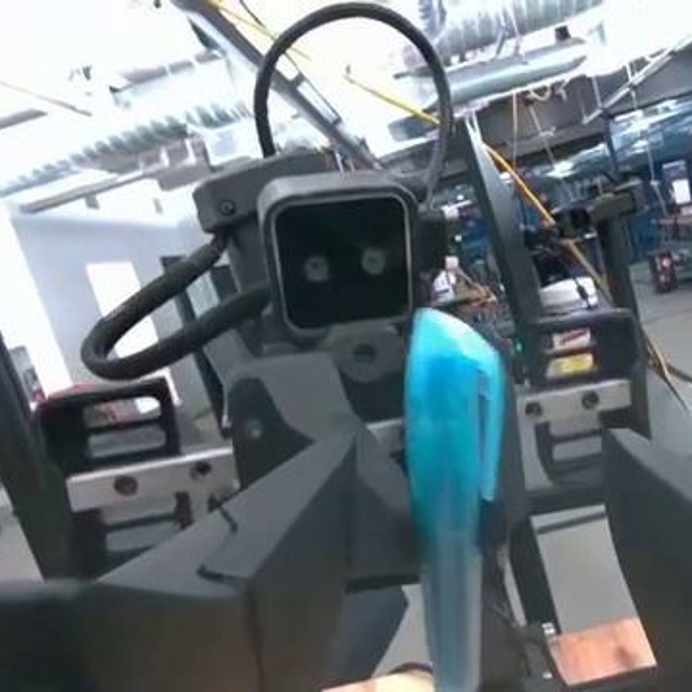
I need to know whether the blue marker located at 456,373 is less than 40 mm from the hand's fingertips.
yes

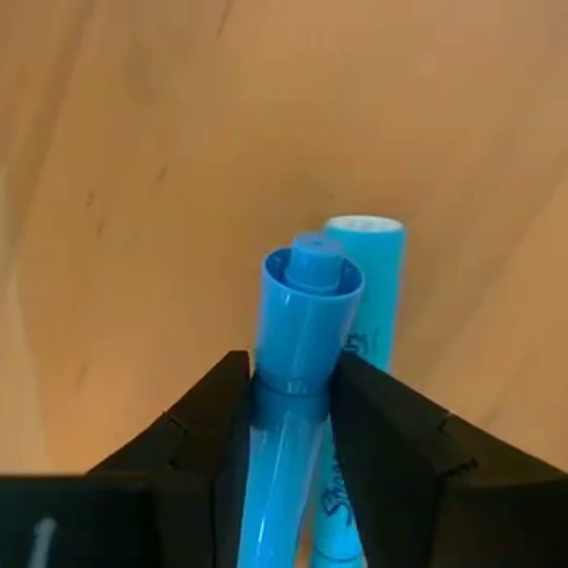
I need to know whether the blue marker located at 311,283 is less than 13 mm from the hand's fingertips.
no

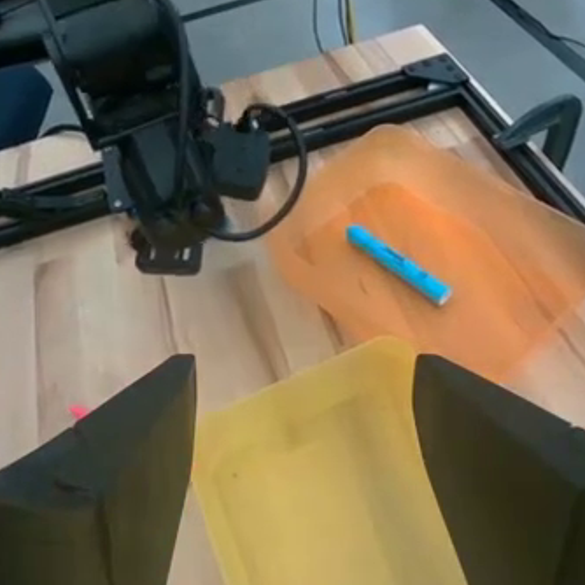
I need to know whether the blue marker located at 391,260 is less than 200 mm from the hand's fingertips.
no

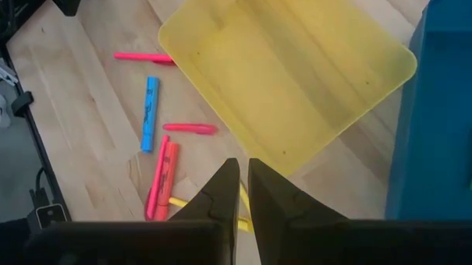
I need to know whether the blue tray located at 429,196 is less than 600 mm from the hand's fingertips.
yes

